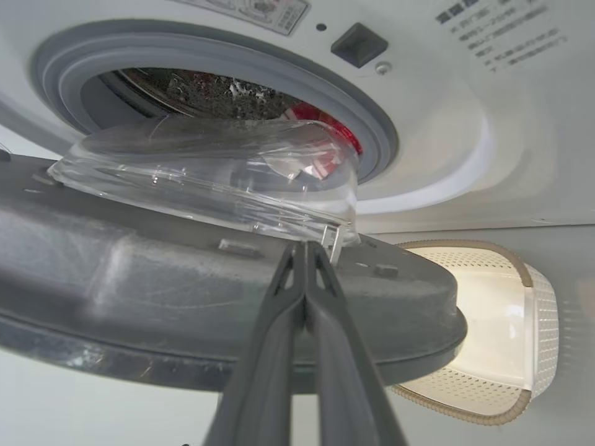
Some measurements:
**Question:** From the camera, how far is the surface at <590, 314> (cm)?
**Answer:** 38.6 centimeters

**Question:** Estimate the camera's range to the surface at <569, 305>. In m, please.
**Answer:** 0.407 meters

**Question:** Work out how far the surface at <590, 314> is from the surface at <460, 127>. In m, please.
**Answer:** 0.375 meters

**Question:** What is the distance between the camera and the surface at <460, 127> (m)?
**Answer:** 0.209 meters

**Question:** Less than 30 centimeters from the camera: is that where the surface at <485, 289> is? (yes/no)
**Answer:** no

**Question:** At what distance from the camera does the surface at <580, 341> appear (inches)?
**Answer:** 15.2 inches

